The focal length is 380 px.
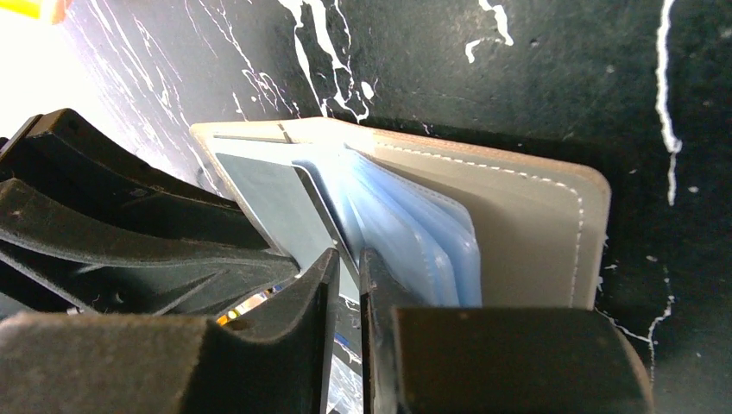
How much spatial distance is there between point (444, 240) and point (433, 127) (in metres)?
0.030

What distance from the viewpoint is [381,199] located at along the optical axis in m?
0.110

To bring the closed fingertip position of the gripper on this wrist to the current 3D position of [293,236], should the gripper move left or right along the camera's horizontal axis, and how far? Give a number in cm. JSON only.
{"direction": "left", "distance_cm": 2.6}

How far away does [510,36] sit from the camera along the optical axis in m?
0.066

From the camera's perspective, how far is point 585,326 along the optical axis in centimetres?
3.3

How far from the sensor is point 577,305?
90 mm

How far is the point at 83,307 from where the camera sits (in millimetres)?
150

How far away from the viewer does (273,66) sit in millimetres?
129

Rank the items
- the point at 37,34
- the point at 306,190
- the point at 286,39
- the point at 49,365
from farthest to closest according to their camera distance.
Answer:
the point at 37,34 > the point at 306,190 > the point at 286,39 > the point at 49,365

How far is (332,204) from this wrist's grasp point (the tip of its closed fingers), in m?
0.027

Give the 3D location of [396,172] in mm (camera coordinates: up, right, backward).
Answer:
(11, 9, -107)

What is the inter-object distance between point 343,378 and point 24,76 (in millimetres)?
581

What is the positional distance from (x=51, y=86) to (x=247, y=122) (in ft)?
1.791

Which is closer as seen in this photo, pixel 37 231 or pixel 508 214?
pixel 508 214

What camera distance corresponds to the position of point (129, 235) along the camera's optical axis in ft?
0.505

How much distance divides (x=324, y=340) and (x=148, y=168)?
13.3 centimetres

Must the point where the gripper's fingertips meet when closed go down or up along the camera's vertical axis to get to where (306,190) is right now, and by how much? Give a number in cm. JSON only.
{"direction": "up", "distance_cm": 2.5}

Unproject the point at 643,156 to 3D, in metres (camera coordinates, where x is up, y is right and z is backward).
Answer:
(0.009, 0.046, -0.062)

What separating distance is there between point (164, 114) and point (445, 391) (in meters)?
0.310

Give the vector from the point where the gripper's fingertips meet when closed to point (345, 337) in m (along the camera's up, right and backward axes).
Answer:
(-0.081, -0.008, -0.141)

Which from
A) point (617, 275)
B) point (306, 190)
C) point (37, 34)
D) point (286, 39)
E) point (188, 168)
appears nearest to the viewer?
point (617, 275)

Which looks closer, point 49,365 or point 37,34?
point 49,365

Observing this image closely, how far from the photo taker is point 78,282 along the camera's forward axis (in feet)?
0.490

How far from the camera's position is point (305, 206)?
144 mm

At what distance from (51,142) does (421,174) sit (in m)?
0.156

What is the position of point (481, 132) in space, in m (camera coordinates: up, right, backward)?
(0.017, 0.025, -0.083)

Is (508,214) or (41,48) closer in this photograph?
(508,214)
